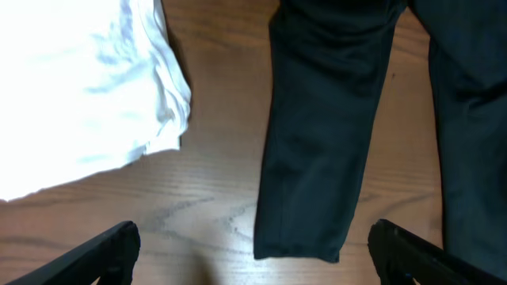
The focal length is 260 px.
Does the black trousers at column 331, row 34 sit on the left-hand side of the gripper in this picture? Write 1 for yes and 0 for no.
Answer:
0
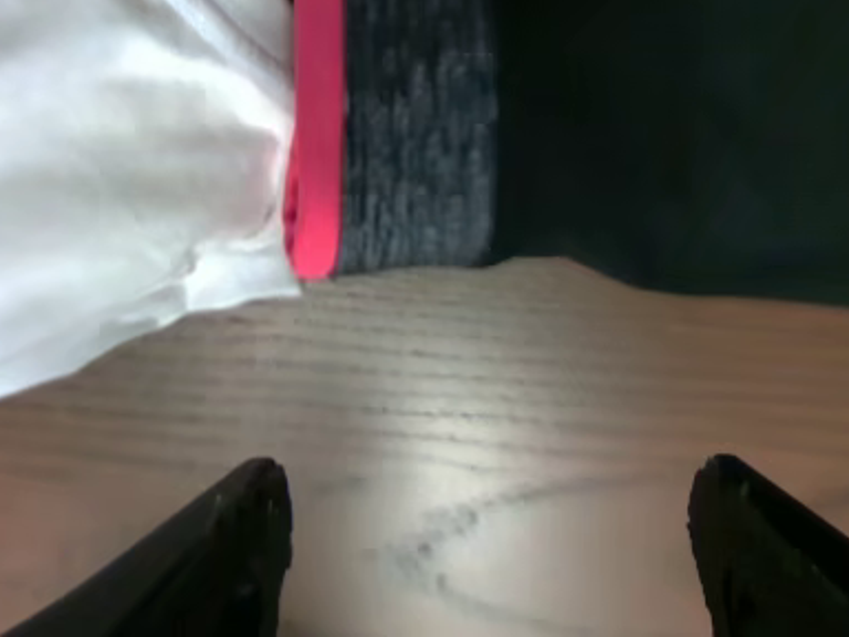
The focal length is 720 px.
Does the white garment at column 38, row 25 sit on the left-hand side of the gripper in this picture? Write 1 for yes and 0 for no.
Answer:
1
